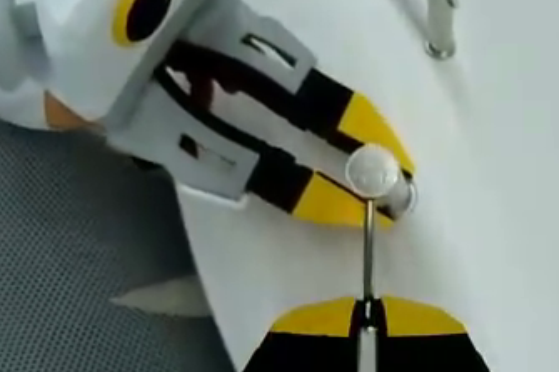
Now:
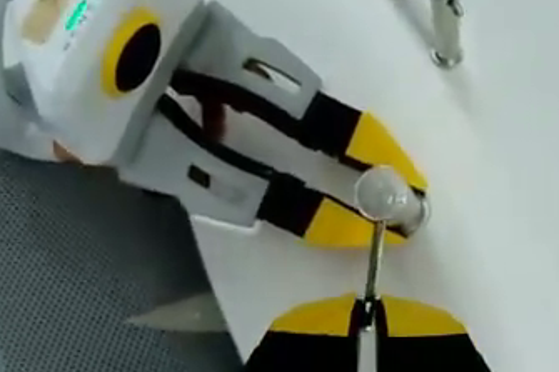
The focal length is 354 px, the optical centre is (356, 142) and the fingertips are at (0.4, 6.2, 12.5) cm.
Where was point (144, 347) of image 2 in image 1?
[127, 330]
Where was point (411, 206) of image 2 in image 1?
[400, 187]
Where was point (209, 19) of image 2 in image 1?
out of view
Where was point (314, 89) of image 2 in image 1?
[309, 66]
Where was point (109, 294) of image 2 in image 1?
[92, 271]
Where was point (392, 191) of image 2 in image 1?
[382, 170]
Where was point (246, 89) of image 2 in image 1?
[242, 62]
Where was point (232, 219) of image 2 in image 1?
[220, 191]
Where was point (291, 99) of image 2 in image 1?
[286, 74]
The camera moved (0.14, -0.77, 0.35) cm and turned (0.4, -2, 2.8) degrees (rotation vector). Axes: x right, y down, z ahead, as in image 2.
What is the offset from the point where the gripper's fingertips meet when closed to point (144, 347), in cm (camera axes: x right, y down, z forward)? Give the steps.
Match in image 1: (127, 330)
Lens distortion: too large to triangulate
Estimated depth ≈ 17.2 cm
Right of the camera ≈ -13.9 cm
Down from the camera ≈ 13.4 cm
Offset = (right, down, depth) − fingertips = (-13.9, 13.4, 17.2) − (0.4, 6.2, 12.5) = (-14.3, 7.2, 4.7) cm
Would the fingertips close on that exact spot? no
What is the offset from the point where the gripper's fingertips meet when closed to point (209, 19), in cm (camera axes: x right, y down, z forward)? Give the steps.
Match in image 1: out of view, so can't triangulate
Estimated depth ≈ 13.2 cm
Right of the camera ≈ -6.1 cm
Down from the camera ≈ -5.1 cm
Offset = (right, down, depth) − fingertips = (-6.1, -5.1, 13.2) − (0.4, 6.2, 12.5) = (-6.5, -11.3, 0.7) cm
Would the fingertips close on that exact spot? no
